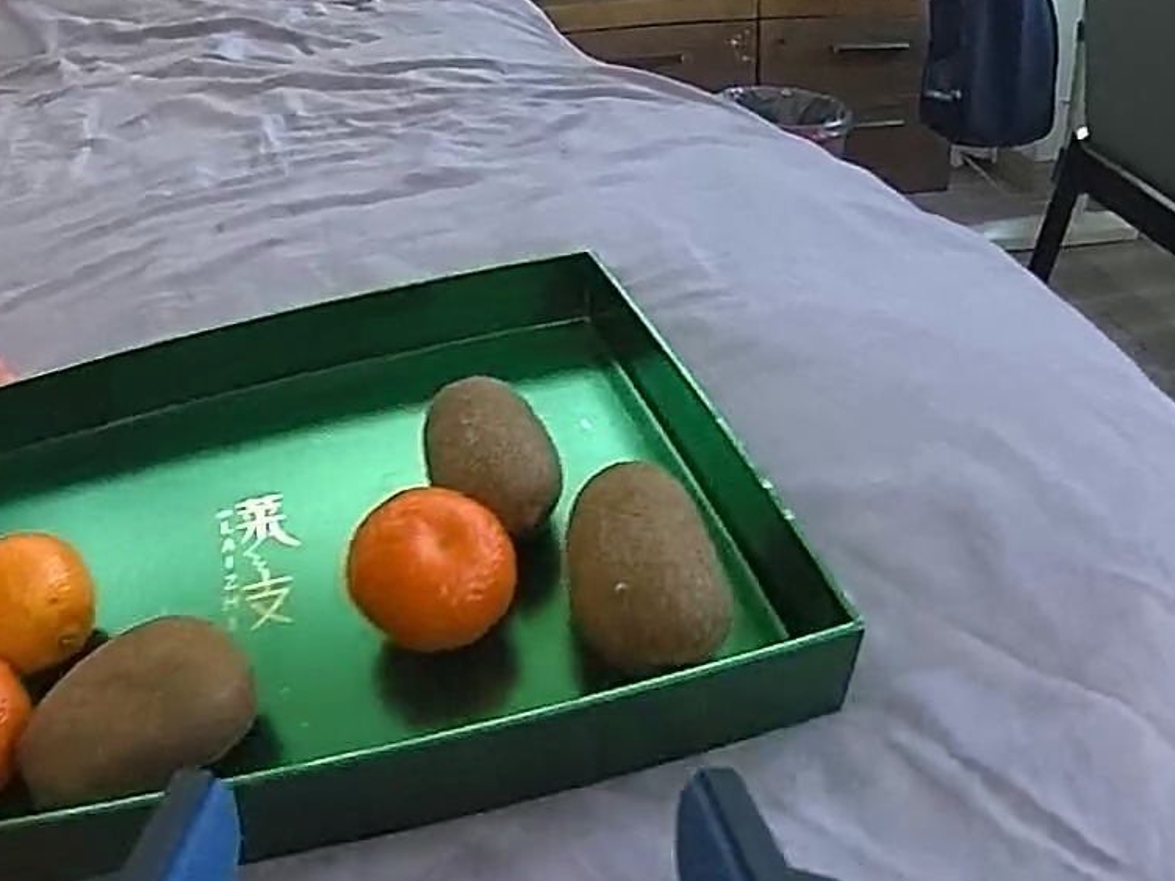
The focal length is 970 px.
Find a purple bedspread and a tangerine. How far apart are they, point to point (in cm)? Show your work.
Purple bedspread: at (1130, 748), depth ~ 19.7 cm
Tangerine: at (426, 565), depth ~ 24.7 cm
Difference in the image plane ~ 18.6 cm
Depth difference = 24.7 - 19.7 = 5.0 cm
Total distance = sqrt(difference in the image plane**2 + depth difference**2) = sqrt(18.6**2 + 5.0**2) = 19.3 cm
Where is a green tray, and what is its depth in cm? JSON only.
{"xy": [157, 459], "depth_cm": 35.7}
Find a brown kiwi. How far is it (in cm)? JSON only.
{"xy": [487, 445], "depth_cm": 28.6}
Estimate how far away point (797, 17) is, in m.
1.404
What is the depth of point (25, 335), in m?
0.456
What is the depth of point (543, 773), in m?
0.222
